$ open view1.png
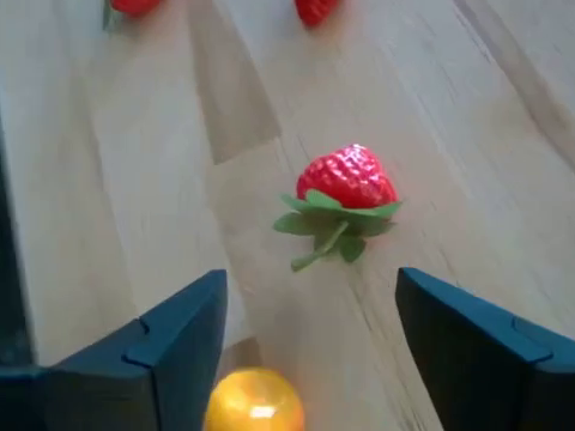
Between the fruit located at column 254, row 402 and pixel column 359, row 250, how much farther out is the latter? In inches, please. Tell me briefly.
Estimated 0.9 in.
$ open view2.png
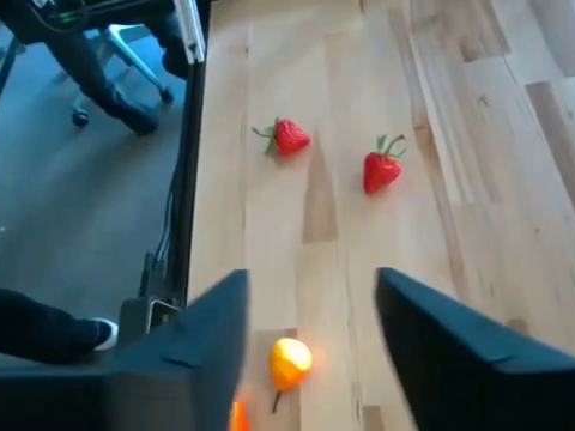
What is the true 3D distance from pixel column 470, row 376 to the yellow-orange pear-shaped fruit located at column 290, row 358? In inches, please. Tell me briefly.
About 8.5 in, straight-line.
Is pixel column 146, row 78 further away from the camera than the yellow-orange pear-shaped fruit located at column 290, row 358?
yes
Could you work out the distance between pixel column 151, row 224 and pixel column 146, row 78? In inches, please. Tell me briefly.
Estimated: 28.1 in.
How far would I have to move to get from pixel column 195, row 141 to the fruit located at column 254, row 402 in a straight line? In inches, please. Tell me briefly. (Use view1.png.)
It comes to 4.1 in.
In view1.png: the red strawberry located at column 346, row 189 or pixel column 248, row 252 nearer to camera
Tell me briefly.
It's the red strawberry located at column 346, row 189.
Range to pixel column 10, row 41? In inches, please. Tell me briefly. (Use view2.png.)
I'd estimate 80.2 in.
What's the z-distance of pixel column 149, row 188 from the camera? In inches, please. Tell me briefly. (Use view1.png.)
6.4 in, roughly.
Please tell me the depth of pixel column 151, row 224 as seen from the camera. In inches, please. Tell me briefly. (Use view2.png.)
It's about 52.6 in away.
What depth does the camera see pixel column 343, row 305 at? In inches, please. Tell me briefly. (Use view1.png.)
Close to 5.3 in.
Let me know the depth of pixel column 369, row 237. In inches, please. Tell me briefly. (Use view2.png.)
Its depth is about 12.5 in.
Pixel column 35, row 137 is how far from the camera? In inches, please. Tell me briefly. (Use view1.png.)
Estimated at 7.3 in.
